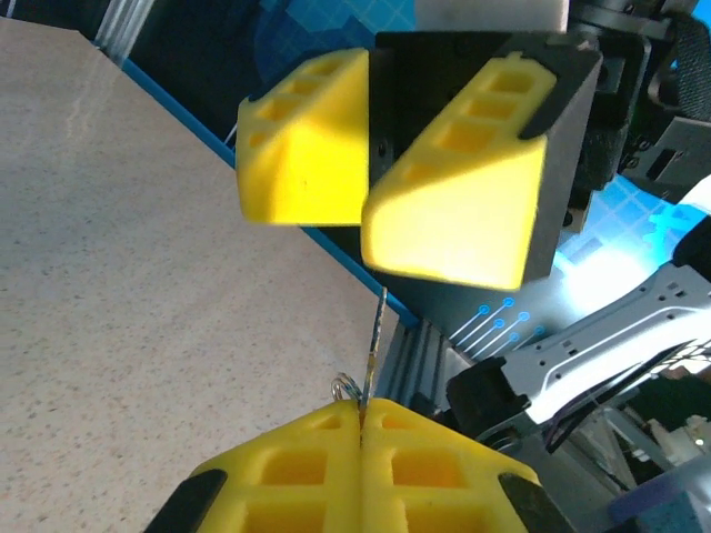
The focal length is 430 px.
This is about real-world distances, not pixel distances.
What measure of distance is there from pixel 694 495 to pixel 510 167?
732 millimetres

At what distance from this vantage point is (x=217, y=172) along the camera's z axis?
66.7cm

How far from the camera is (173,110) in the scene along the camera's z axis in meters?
0.748

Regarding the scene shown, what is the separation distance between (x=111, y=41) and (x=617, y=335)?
0.870 meters

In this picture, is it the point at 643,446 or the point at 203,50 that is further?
the point at 643,446

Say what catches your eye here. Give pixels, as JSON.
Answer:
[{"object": "key", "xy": [376, 323]}]

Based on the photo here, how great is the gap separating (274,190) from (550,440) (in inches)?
30.05

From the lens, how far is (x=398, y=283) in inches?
30.69

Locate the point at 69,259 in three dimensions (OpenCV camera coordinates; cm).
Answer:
(-25.5, -0.6, 38.2)

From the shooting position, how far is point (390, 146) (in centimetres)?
15.8

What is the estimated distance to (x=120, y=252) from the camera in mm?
427

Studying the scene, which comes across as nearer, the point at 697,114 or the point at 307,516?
the point at 307,516

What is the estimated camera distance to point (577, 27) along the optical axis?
6.81 inches

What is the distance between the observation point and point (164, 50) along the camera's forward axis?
754 mm

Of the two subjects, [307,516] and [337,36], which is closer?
[307,516]

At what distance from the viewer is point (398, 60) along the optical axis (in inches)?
5.78

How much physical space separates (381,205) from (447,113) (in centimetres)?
3.2

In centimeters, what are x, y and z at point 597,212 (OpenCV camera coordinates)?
(36.7, -8.1, 65.1)
